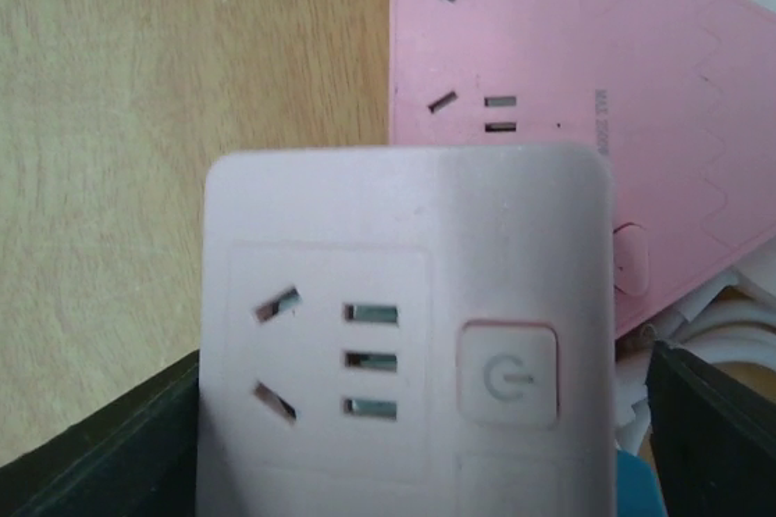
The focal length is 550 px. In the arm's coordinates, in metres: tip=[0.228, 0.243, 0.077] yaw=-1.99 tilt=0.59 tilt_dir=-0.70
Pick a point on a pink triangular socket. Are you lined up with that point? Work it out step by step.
Pink triangular socket: at (732, 120)
Going straight down, the gripper lands at: (438, 378)
Error right in the image: about 0.068 m
Error up in the image: about 0.051 m
Image right, in the arm's axes = (cos(yaw), sin(yaw)) = (cos(-1.99), sin(-1.99)) = (-0.407, -0.913)
Image up, in the arm's axes = (-sin(yaw), cos(yaw)) = (0.913, -0.407)
Move = error right * image right + error up * image up = 0.068 * (-0.407, -0.913) + 0.051 * (0.913, -0.407) = (0.019, -0.083) m
Target = tip + move = (0.228, 0.243) + (0.019, -0.083) = (0.247, 0.160) m
Distance to move = sqrt(0.019^2 + (-0.083)^2) = 0.085 m
Lined up (within 0.02 m)? 0.085 >= 0.02, so no
